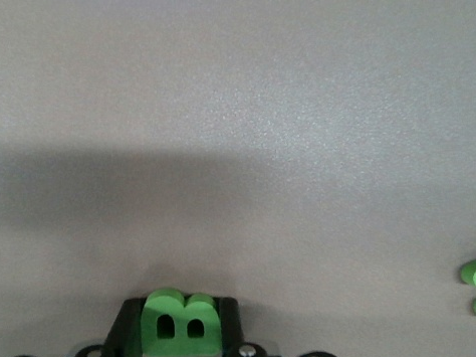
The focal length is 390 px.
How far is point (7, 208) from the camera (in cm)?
15.3
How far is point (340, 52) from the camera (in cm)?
14.8
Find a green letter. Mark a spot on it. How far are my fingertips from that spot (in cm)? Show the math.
Where the fingertips would meet: at (180, 320), depth ~ 16.4 cm
Green letter: at (180, 323), depth ~ 14.5 cm
Forward = object depth - fingertip depth = 14.5 - 16.4 = -1.9 cm
Right of the fingertips ~ 0.1 cm
Down from the fingertips ~ -0.6 cm
Total distance = sqrt(forward**2 + right**2 + down**2) = sqrt((-1.9)**2 + 0.1**2 + (-0.6)**2) = 2.0 cm
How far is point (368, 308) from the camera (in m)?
0.15
